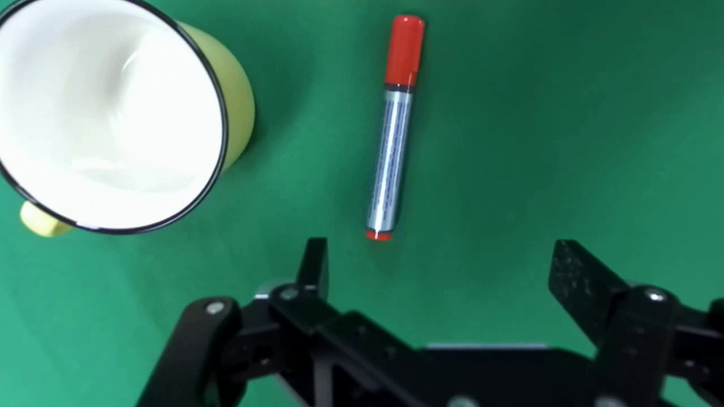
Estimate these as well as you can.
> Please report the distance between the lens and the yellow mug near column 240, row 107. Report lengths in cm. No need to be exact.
21 cm.
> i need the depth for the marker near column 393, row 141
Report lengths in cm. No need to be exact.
24 cm.
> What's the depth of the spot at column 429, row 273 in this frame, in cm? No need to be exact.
28 cm.
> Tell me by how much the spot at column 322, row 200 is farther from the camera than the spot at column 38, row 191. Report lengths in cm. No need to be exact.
9 cm.
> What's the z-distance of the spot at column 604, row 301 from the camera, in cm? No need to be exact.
13 cm.
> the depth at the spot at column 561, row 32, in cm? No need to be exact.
24 cm.
